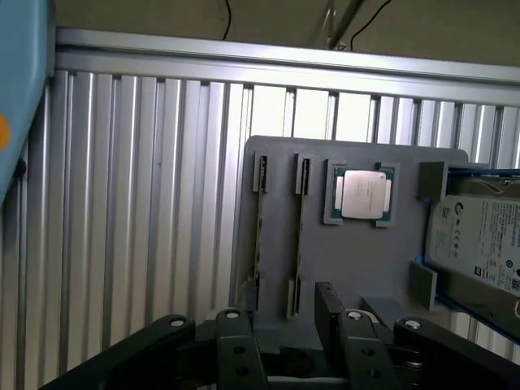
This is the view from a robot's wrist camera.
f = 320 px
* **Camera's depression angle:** 87°
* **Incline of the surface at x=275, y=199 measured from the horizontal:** 2°
